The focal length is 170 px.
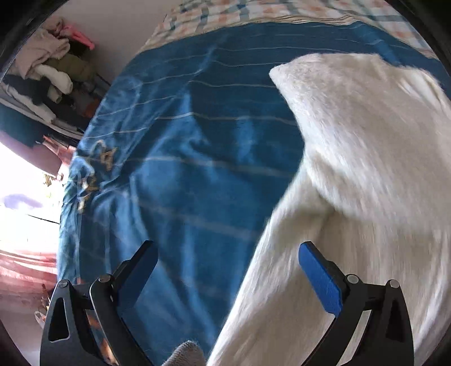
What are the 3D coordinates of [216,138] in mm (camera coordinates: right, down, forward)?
(-13, -72, 232)

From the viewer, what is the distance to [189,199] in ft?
0.73

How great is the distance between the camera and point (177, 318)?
17.5 cm

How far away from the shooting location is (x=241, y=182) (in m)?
0.21

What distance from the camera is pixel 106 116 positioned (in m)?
0.37

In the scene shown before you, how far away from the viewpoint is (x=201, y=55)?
0.31 m

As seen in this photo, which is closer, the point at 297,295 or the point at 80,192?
the point at 297,295

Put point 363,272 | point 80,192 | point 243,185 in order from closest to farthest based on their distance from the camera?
1. point 363,272
2. point 243,185
3. point 80,192

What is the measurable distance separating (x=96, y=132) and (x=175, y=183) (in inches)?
13.83

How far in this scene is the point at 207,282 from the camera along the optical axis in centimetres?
18.1

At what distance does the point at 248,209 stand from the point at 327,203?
8.7 cm

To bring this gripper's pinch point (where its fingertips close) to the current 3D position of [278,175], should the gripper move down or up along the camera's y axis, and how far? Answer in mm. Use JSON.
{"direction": "up", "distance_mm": 53}

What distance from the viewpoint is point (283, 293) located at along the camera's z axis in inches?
5.07

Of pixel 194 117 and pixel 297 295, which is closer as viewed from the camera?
pixel 297 295

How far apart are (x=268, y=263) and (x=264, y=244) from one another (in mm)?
17

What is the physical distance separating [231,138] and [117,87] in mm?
479

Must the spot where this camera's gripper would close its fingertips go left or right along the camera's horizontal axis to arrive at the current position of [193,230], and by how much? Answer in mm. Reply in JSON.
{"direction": "left", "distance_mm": 39}

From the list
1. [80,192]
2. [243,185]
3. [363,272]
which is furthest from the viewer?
[80,192]

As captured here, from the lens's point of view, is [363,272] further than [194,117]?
No

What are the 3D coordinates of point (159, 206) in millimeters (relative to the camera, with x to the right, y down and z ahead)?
(-93, 23, 232)

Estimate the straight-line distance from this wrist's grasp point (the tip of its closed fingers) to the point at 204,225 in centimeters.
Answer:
7.9

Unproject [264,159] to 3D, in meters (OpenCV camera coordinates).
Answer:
(0.047, -0.039, 0.205)

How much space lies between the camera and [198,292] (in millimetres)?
179

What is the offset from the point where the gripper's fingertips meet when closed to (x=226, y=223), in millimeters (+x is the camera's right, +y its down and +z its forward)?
(2, 3, 66)

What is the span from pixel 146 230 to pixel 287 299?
0.655ft

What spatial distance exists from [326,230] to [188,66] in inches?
15.88

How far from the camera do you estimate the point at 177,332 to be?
16.8 cm
